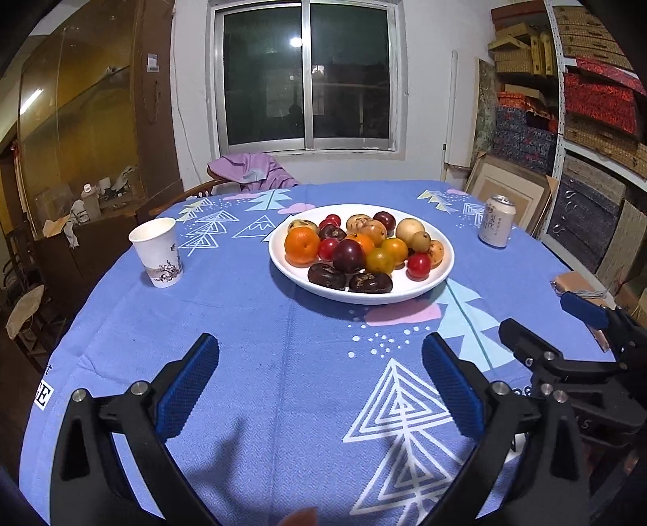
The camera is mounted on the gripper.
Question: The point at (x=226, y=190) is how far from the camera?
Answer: Around 1.304 metres.

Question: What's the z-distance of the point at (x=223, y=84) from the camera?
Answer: Depth: 1.129 metres.

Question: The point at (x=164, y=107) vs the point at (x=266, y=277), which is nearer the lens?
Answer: That's the point at (x=266, y=277).

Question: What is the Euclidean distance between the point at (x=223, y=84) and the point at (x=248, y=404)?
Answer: roughly 1.638 metres

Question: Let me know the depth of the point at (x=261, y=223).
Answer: Close to 0.466 metres.

